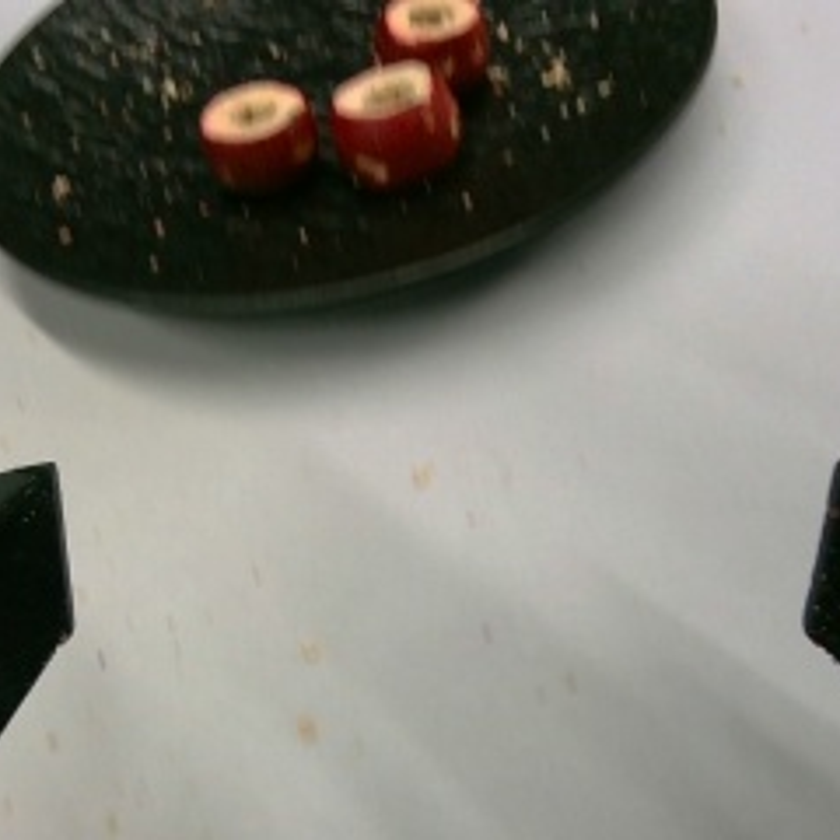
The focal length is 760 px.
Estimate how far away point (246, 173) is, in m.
0.19
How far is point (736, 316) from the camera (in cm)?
16.0
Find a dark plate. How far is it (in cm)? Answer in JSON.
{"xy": [103, 201], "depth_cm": 19.7}
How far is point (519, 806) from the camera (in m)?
0.12
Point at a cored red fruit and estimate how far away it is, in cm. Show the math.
Pixel: (257, 120)
Edges: (206, 155), (313, 119)
Size in pixels = √((313 − 206)² + (155 − 119)²) = 113 px
Actual size ≈ 2.7 cm
Depth = focal length × actual size / size in pixels = 760 × 2.7 / 113 = 18.2 cm
